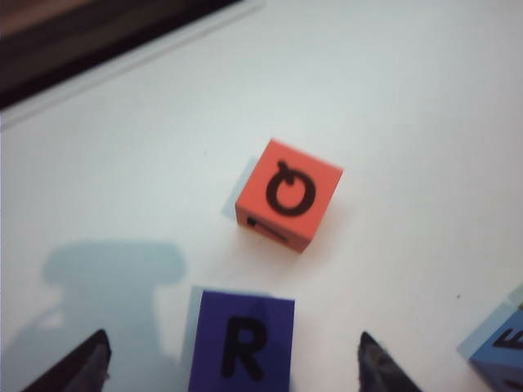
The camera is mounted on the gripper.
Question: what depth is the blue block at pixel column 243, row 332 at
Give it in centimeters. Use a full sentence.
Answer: Along the camera's viewing axis, the blue block at pixel column 243, row 332 is 19.5 centimeters out.

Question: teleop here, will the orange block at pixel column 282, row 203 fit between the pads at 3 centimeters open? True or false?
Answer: False

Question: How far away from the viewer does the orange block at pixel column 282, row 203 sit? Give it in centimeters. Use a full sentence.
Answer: Measured from the camera, the orange block at pixel column 282, row 203 is 22.1 centimeters away.

